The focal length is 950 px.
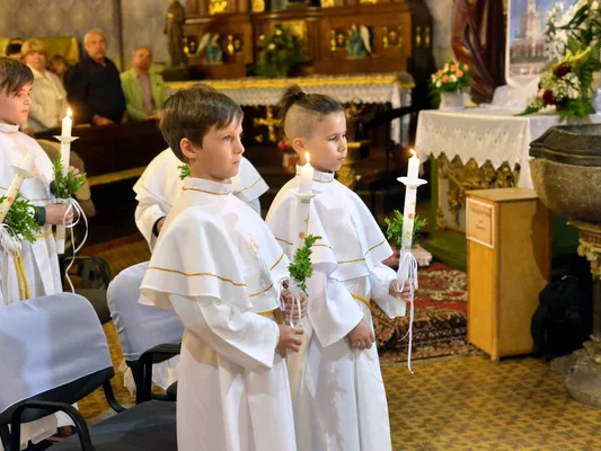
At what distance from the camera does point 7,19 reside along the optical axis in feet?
48.3

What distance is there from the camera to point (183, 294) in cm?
253

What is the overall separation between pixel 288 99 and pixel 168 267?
0.89 metres

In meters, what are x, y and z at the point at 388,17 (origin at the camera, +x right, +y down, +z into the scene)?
(0.95, -2.25, 10.26)

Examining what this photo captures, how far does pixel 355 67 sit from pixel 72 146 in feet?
11.5

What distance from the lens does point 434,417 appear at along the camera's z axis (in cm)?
446

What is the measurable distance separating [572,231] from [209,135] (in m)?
4.10

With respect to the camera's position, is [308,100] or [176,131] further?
[308,100]

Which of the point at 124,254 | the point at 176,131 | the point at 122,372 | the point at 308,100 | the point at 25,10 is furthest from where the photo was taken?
the point at 25,10

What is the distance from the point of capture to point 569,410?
4.51 metres

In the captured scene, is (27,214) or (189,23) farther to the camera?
(189,23)

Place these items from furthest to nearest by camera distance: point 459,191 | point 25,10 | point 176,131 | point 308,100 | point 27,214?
point 25,10 > point 459,191 > point 27,214 > point 308,100 > point 176,131

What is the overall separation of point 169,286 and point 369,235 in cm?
90

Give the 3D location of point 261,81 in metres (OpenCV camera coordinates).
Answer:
(-0.44, -1.59, 10.54)

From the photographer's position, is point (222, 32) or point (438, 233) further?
point (222, 32)

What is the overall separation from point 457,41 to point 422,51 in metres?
2.09

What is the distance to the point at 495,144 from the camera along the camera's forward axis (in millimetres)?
6309

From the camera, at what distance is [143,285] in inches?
100

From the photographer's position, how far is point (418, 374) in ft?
16.7

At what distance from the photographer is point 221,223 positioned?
2.57 m

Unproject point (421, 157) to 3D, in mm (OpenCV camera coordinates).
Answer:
(908, -513, 7154)

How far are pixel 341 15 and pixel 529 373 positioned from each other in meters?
6.37

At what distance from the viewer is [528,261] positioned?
5215mm
